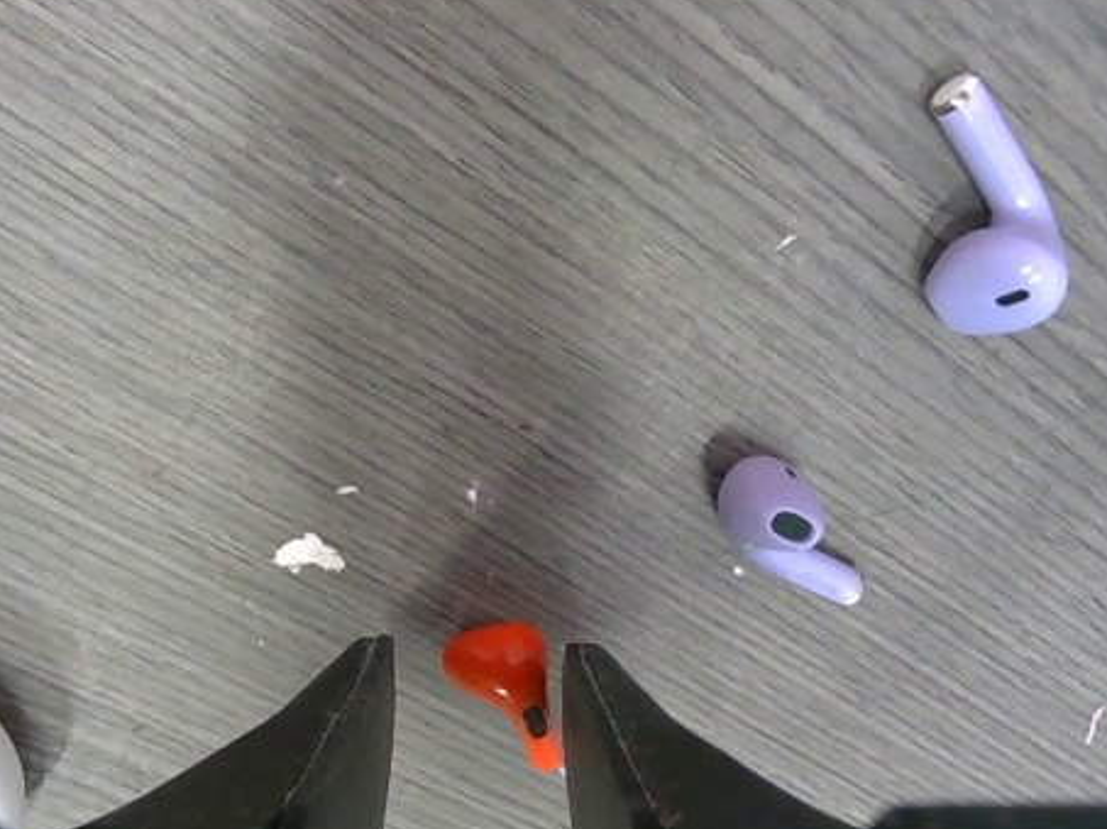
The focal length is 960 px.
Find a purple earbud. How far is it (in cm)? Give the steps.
Pixel: (1000, 277)
Endpoints: (995, 103), (995, 333)
Size in pixels = 333 − 103 = 230 px
Actual size ≈ 2.8 cm
Distance = focal length × actual size ÷ size in pixels = 960 × 2.8 ÷ 230 = 11.7 cm
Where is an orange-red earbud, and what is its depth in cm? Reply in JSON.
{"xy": [494, 661], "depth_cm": 15.6}
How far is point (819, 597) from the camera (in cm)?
15.6
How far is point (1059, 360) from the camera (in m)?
0.138
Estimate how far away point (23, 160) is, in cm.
11.9
